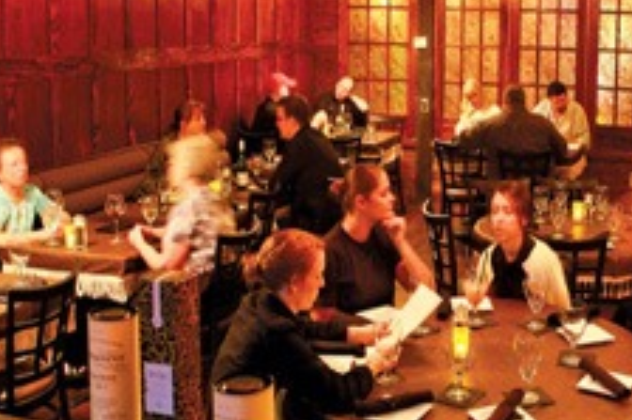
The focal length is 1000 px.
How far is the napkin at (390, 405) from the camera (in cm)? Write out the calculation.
Edges: (354, 411), (435, 394)
True span ≈ 26.6 cm
Span in the image = √((435 − 354)² + (411 − 394)²) = 83 px
Depth = focal length × true span ÷ span in the image = 1000 × 26.6 ÷ 83 = 320.5 cm
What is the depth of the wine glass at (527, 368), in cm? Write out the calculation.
Edges: (524, 332), (536, 405)
True span ≈ 25.5 cm
Span in the image = √((536 − 524)² + (405 − 332)²) = 74 px
Depth = focal length × true span ÷ span in the image = 1000 × 25.5 ÷ 74 = 344.6 cm
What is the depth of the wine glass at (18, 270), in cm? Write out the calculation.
Edges: (16, 246), (20, 288)
True span ≈ 21.4 cm
Span in the image = √((20 − 16)² + (288 − 246)²) = 42 px
Depth = focal length × true span ÷ span in the image = 1000 × 21.4 ÷ 42 = 509.5 cm
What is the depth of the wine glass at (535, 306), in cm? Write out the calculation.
Edges: (532, 280), (536, 333)
True span ≈ 21.3 cm
Span in the image = √((536 − 532)² + (333 − 280)²) = 53 px
Depth = focal length × true span ÷ span in the image = 1000 × 21.3 ÷ 53 = 401.9 cm
